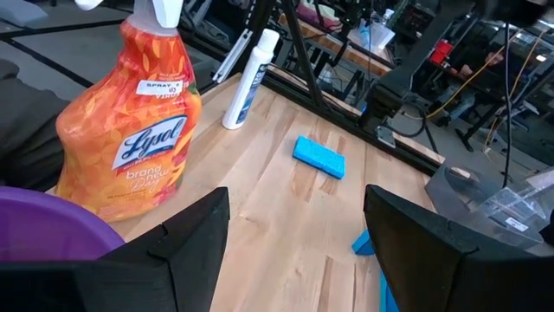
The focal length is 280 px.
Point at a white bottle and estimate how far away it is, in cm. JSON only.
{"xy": [262, 51], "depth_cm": 44.3}
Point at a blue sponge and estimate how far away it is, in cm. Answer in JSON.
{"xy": [312, 152], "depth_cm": 54.2}
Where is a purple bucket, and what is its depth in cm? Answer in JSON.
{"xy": [50, 230], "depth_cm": 15.4}
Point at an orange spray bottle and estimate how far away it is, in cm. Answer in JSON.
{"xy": [125, 125], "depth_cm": 22.9}
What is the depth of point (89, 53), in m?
2.06
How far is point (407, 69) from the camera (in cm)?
64.6
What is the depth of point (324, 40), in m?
1.58
